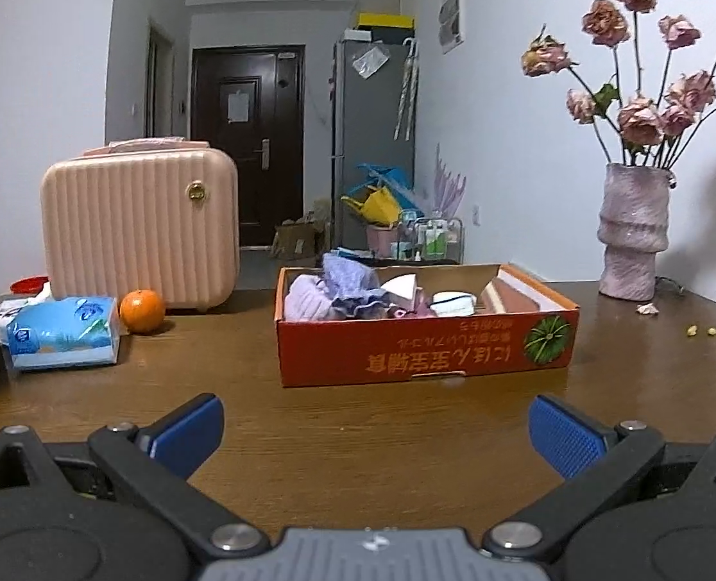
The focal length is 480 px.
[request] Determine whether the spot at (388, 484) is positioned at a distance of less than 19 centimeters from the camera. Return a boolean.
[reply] false
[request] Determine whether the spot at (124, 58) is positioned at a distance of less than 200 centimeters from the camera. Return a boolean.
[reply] false
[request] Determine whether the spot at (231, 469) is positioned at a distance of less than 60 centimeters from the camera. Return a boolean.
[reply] true
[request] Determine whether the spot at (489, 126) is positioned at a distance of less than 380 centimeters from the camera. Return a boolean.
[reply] true
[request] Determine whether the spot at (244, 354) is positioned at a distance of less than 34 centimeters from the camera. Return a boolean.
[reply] false
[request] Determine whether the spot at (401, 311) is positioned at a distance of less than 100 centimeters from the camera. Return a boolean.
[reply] true
